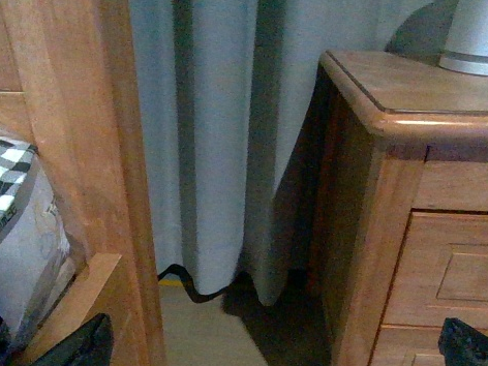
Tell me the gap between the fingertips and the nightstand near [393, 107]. 29.8 centimetres
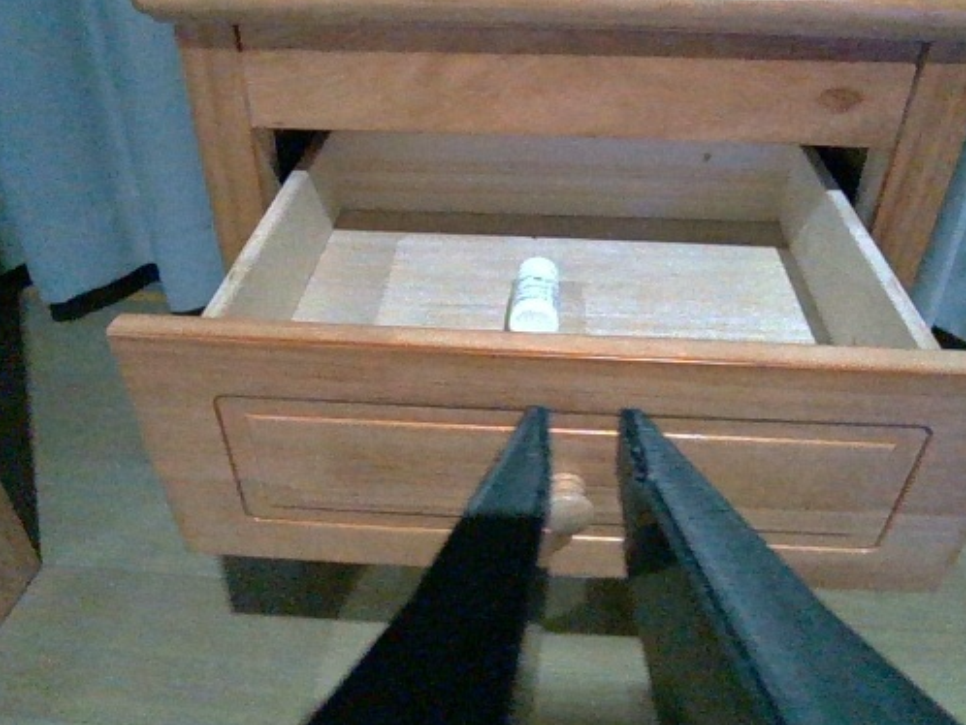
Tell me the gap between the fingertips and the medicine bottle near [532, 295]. 32.0 centimetres
